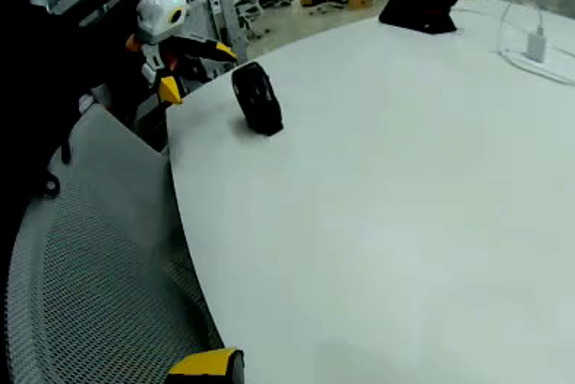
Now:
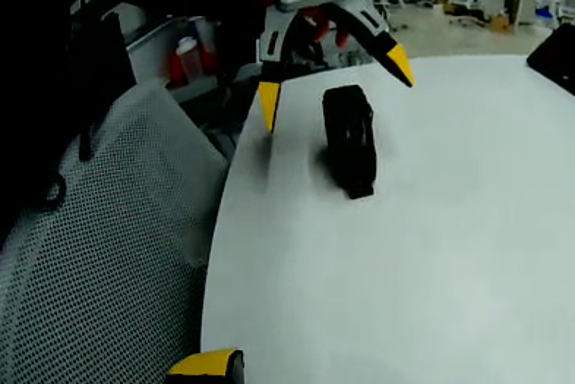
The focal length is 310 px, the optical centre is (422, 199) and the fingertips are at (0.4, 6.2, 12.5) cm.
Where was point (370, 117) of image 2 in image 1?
[268, 78]
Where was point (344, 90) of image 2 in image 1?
[245, 67]
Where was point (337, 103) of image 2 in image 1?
[242, 77]
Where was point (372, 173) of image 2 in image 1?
[279, 114]
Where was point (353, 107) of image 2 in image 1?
[255, 75]
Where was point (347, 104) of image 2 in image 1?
[251, 74]
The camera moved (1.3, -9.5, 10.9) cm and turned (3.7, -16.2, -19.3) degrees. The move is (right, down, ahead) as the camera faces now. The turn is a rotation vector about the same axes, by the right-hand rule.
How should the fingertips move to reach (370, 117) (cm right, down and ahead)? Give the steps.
In image 1: (268, 78)
Lens distortion: too large to triangulate
Estimated depth ≈ 30.7 cm
Right of the camera ≈ -5.2 cm
Down from the camera ≈ -8.4 cm
Offset = (right, down, depth) - fingertips = (-5.2, -8.4, 30.7) - (0.4, 6.2, 12.5) = (-5.6, -14.6, 18.2) cm
Between the fingers? no
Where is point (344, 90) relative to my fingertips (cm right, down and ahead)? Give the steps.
In image 1: (245, 67)
Lens distortion: too large to triangulate
Estimated depth ≈ 30.4 cm
Right of the camera ≈ -8.1 cm
Down from the camera ≈ -11.5 cm
Offset = (right, down, depth) - fingertips = (-8.1, -11.5, 30.4) - (0.4, 6.2, 12.5) = (-8.5, -17.7, 17.9) cm
Between the fingers? no
